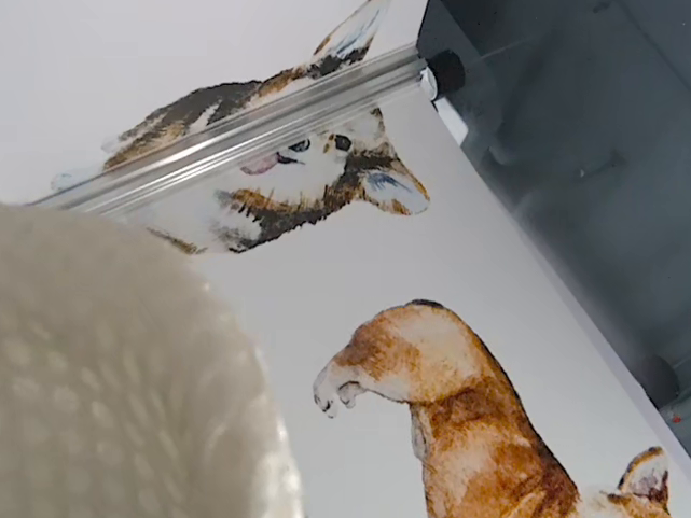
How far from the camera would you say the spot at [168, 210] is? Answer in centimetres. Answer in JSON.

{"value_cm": 78.2}

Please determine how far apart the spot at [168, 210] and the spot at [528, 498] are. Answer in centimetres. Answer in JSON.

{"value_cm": 46.2}

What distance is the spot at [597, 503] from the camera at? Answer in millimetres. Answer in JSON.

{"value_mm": 717}

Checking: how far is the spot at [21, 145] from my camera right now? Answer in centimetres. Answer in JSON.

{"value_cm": 65.4}

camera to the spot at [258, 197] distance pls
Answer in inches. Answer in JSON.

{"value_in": 31.6}

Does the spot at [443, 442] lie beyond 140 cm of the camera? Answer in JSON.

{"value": false}

